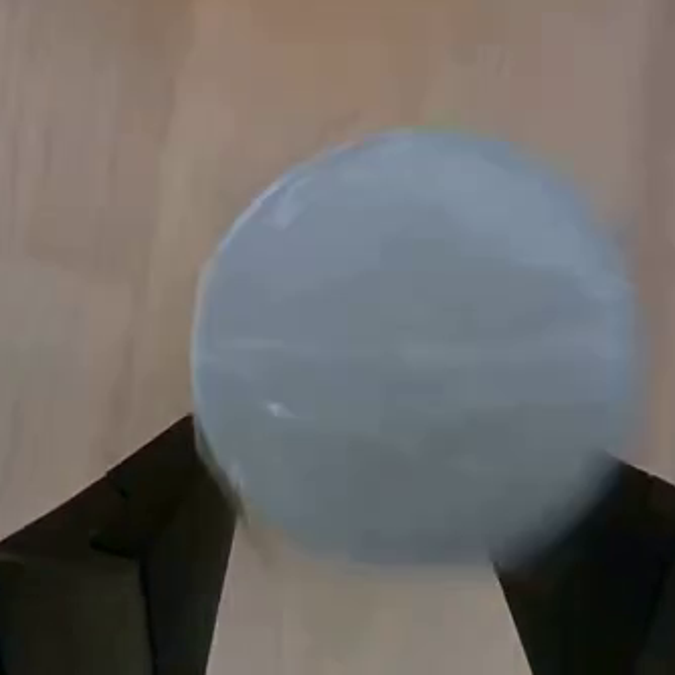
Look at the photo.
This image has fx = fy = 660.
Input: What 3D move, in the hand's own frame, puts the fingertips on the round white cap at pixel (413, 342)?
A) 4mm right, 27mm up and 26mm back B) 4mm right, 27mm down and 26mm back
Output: A) 4mm right, 27mm up and 26mm back
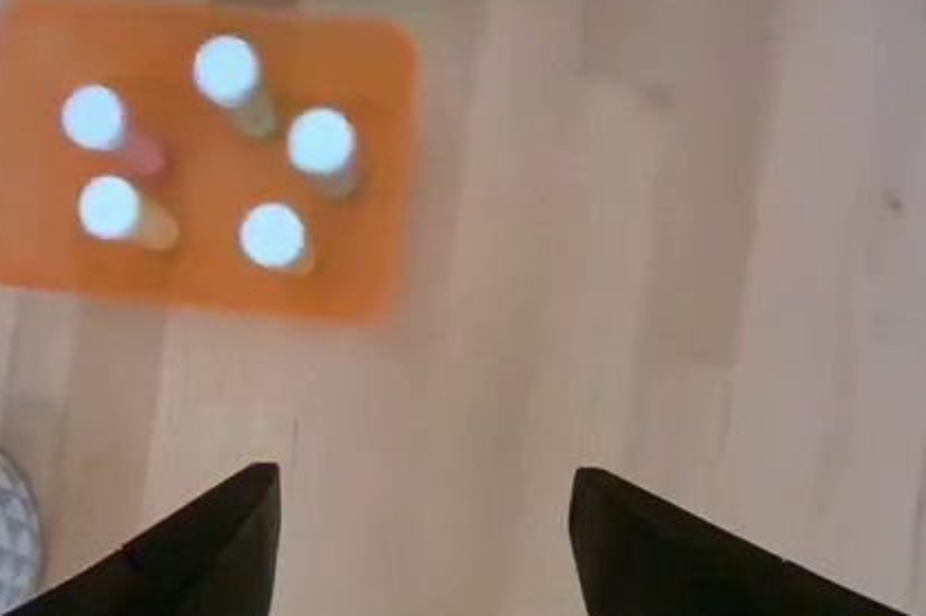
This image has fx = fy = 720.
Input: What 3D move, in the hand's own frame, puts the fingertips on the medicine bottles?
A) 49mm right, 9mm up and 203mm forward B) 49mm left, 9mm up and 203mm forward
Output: B) 49mm left, 9mm up and 203mm forward
